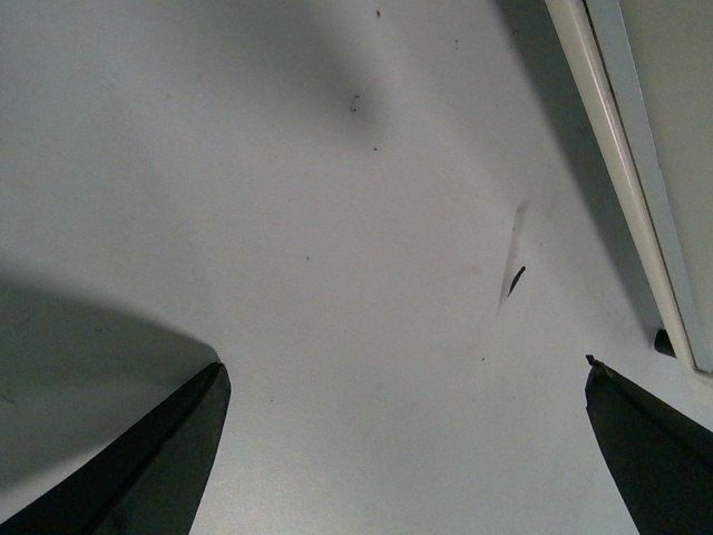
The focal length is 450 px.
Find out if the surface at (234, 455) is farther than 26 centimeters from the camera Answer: No
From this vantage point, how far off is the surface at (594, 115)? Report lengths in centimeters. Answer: 12.9 centimeters
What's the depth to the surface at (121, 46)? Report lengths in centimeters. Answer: 7.7 centimeters
